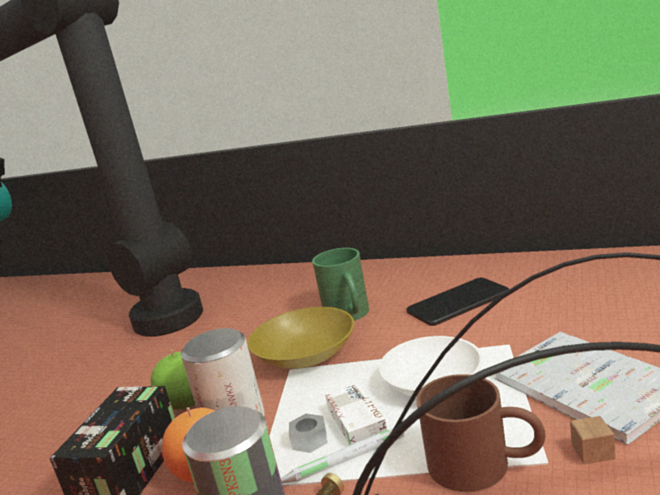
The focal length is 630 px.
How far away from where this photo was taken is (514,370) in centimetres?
72.1

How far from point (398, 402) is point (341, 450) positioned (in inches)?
4.35

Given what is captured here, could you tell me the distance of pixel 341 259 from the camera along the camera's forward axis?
98.7cm

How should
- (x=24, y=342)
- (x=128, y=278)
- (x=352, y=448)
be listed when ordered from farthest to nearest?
1. (x=24, y=342)
2. (x=128, y=278)
3. (x=352, y=448)

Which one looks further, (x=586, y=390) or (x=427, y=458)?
(x=586, y=390)

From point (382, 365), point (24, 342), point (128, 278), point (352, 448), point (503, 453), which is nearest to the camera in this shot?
point (503, 453)

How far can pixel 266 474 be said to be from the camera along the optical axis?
544 millimetres

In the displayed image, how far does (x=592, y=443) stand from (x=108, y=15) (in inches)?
33.29

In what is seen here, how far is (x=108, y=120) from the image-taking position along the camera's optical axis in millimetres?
940

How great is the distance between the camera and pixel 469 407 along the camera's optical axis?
627mm

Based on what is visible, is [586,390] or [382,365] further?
[382,365]

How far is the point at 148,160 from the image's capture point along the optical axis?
1294 millimetres

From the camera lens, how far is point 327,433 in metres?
0.70

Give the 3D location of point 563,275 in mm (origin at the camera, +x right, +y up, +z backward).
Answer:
(354, -42, -962)

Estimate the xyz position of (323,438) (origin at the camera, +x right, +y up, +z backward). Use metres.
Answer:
(-0.007, -0.204, -0.676)

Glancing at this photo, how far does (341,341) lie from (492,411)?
0.29 meters

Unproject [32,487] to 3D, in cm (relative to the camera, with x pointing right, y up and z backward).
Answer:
(-33.3, -26.9, -70.8)

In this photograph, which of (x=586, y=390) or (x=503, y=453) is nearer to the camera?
(x=503, y=453)

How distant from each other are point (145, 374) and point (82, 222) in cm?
61.7

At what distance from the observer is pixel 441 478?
1.916 feet

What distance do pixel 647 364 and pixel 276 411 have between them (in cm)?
42.0

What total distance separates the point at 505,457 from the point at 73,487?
42.7 centimetres

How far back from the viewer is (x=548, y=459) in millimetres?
597
